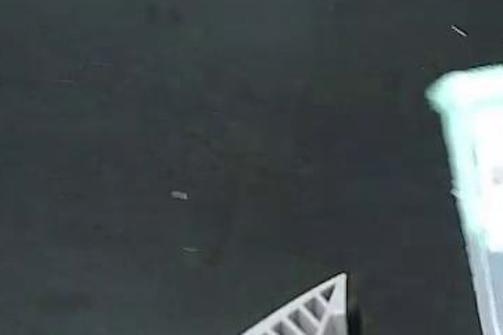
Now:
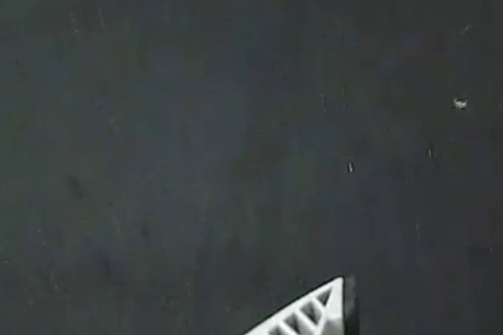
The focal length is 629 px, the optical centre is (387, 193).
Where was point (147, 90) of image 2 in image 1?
out of view
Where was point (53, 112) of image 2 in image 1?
out of view
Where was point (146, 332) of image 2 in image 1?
[223, 185]
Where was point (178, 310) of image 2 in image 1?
[255, 166]
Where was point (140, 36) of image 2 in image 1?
out of view
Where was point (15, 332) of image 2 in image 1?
[93, 168]
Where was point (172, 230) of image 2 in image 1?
[249, 77]
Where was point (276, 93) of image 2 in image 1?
out of view
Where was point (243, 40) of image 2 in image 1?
out of view
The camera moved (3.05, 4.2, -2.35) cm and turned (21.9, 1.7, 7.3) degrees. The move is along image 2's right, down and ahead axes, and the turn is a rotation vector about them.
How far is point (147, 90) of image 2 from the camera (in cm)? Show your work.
In image 1: out of view, so can't triangulate
Depth by eye ≈ 30.1 cm
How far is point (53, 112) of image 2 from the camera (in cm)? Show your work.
In image 1: out of view, so can't triangulate
Depth by eye ≈ 29.6 cm
